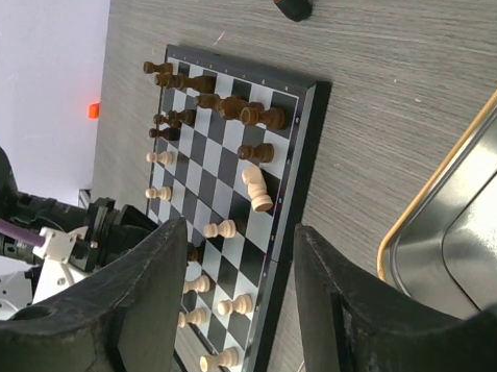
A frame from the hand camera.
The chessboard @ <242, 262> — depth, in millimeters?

396 millimeters

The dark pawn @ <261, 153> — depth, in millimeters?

354 millimeters

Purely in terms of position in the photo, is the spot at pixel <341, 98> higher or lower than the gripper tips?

higher

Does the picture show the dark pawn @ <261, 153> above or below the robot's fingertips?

above

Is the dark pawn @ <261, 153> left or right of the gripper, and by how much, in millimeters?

right by 14 millimeters

